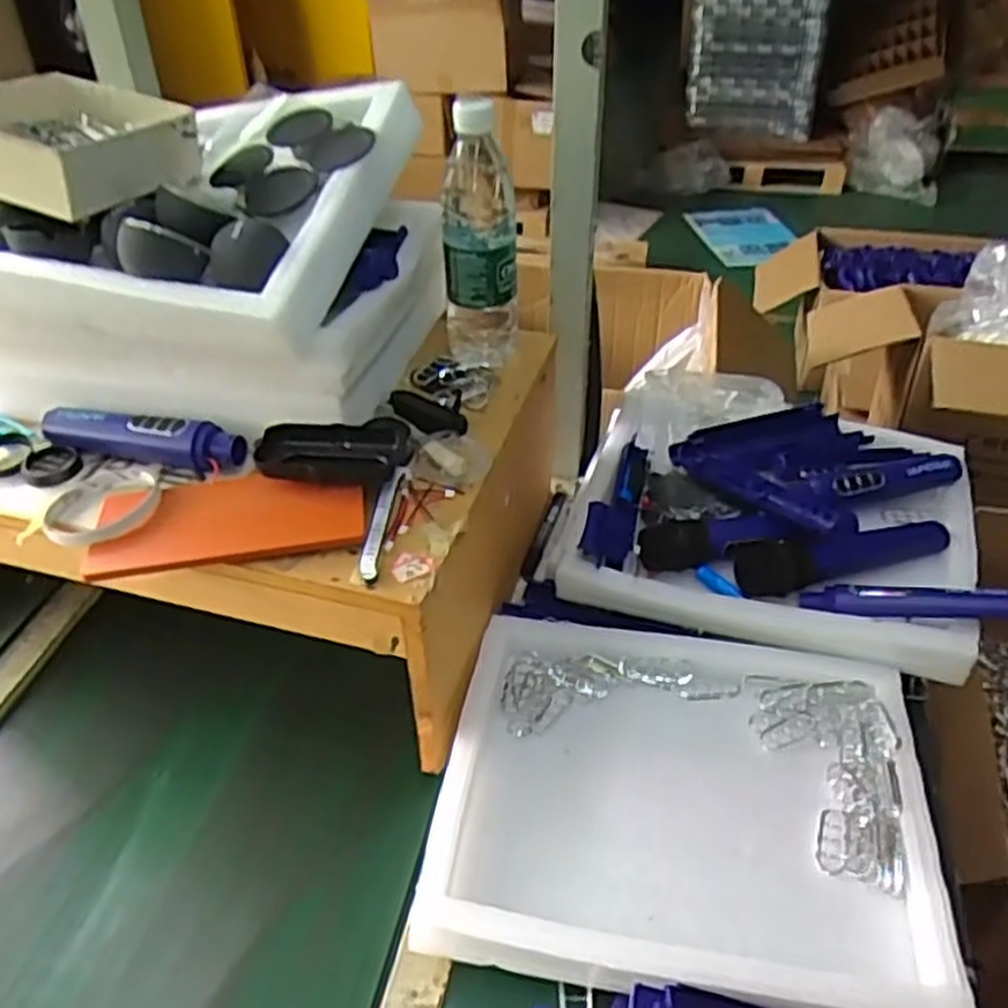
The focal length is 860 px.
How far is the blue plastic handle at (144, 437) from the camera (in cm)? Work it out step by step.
Edge pixels: (40, 430), (248, 451)
Real size ≈ 16.6 cm
Size in pixels = √((248 - 40)² + (451 - 430)²) = 209 px
Depth = focal length × real size / size in pixels = 860 × 16.6 / 209 = 68.3 cm
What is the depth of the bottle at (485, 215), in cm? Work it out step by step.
Edge pixels: (476, 96), (483, 365)
Real size ≈ 23.7 cm
Size in pixels = √((483 - 476)² + (365 - 96)²) = 269 px
Depth = focal length × real size / size in pixels = 860 × 23.7 / 269 = 75.8 cm
